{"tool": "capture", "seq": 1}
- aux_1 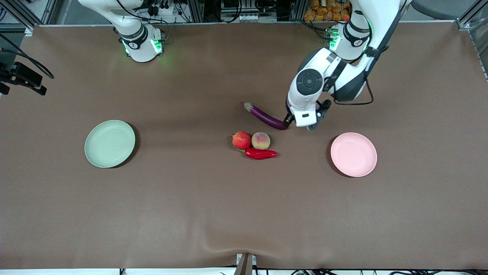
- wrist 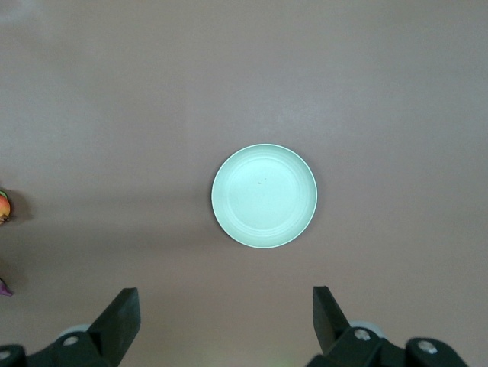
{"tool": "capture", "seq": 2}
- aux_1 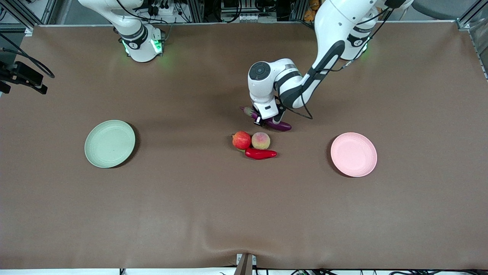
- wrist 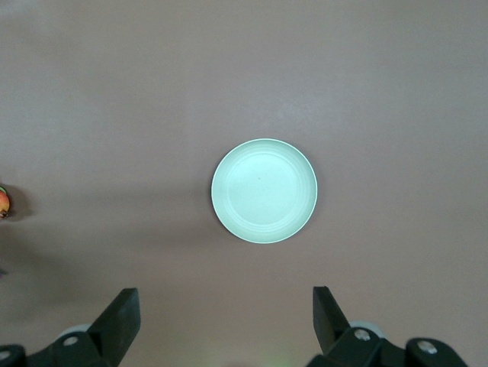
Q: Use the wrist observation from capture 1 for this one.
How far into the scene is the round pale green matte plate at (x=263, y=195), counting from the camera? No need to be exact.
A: 25 in.
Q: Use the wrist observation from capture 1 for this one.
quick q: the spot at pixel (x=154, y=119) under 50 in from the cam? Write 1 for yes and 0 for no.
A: 1
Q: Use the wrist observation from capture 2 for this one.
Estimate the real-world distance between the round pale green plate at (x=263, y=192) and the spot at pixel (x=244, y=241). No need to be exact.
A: 5 in.
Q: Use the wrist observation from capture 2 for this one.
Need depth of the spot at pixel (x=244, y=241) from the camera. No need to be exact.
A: 26 in.
